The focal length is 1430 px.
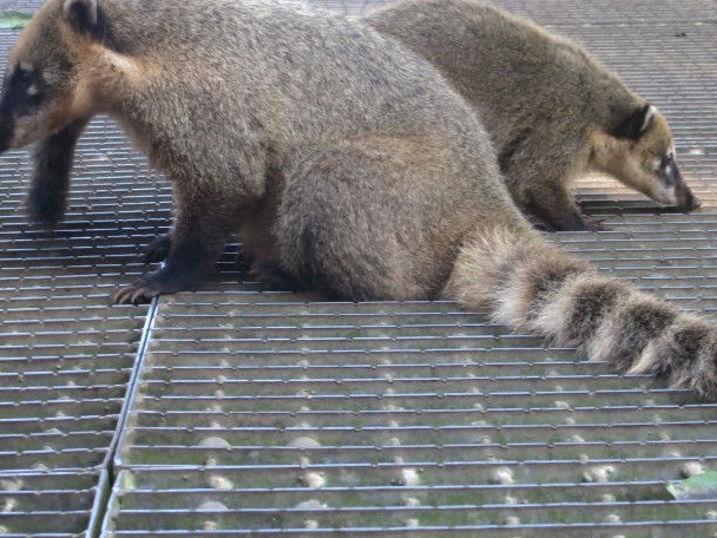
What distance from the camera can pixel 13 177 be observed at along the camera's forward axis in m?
4.04

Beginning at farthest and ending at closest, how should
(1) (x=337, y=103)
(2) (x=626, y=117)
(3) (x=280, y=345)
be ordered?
(2) (x=626, y=117) > (1) (x=337, y=103) > (3) (x=280, y=345)

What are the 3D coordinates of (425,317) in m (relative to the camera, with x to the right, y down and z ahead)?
(0.14, 0.11, 3.09)

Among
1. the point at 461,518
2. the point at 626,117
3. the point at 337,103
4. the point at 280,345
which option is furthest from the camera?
the point at 626,117

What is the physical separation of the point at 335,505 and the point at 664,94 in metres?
2.99

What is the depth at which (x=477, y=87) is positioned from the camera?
4.31m

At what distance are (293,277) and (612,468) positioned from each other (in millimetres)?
1136

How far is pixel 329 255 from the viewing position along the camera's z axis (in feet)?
10.4

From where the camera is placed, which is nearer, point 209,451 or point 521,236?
point 209,451

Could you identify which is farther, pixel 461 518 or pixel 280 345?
pixel 280 345

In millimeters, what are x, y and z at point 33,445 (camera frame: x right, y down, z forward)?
(-543, 295, 2411)

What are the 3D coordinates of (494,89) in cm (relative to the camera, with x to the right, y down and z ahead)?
(41, -55, 432)

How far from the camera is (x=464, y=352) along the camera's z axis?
2848 millimetres

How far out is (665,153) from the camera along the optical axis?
4091mm

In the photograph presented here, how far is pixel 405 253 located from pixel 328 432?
0.84m

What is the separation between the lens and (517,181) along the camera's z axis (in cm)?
421

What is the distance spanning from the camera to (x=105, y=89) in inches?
135

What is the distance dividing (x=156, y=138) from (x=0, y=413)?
997 millimetres

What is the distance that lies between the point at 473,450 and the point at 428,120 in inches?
50.6

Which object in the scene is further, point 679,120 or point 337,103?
point 679,120

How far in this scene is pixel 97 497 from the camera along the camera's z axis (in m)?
2.23

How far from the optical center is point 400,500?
2.26 metres

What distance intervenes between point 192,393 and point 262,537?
0.55 m
